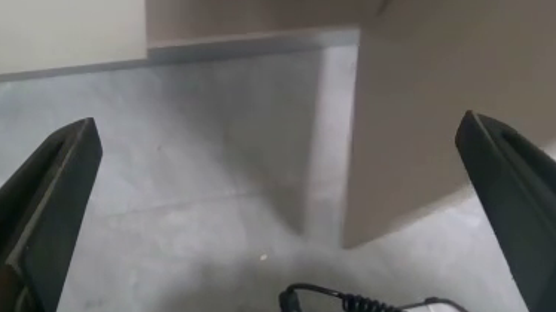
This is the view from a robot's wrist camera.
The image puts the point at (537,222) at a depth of 4.1 inches.
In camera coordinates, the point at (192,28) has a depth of 29.0 inches.
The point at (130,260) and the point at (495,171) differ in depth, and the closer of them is the point at (495,171).
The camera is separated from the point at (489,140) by 4.9 inches.
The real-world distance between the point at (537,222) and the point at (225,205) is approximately 27.7 inches.
